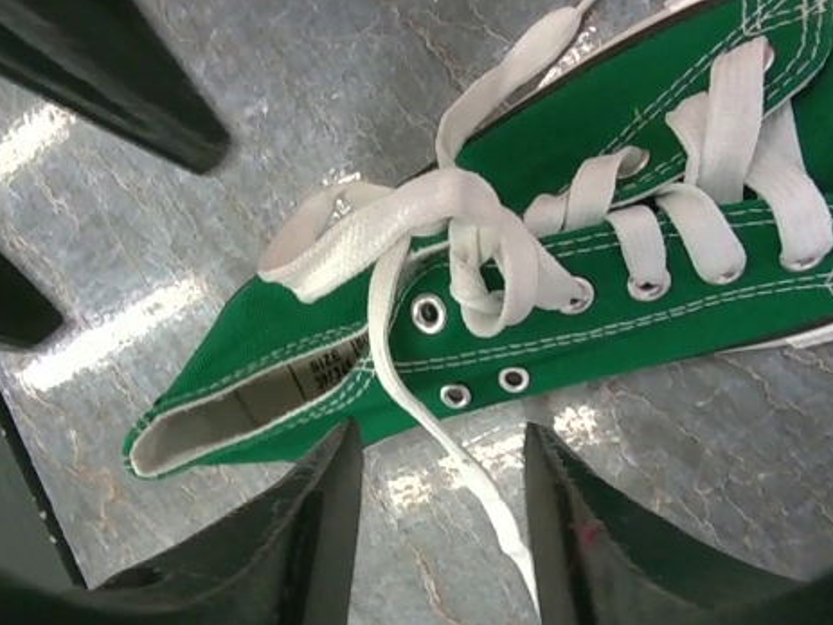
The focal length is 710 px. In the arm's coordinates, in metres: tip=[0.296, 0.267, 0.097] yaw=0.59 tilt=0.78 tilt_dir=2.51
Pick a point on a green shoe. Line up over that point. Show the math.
Green shoe: pixel (788, 163)
Going straight down, the gripper lands at: (500, 398)
Error right in the image: about 0.068 m
Error up in the image: about 0.059 m
Image right, in the arm's axes = (cos(yaw), sin(yaw)) = (cos(0.59), sin(0.59)) = (0.831, 0.556)
Image up, in the arm's axes = (-sin(yaw), cos(yaw)) = (-0.556, 0.831)
Move = error right * image right + error up * image up = 0.068 * (0.831, 0.556) + 0.059 * (-0.556, 0.831) = (0.024, 0.087) m
Goal = tip + move = (0.296, 0.267) + (0.024, 0.087) = (0.320, 0.354) m
Distance to move = sqrt(0.024^2 + 0.087^2) = 0.090 m
Already lined up (within 0.02 m)? 0.090 >= 0.02, so no
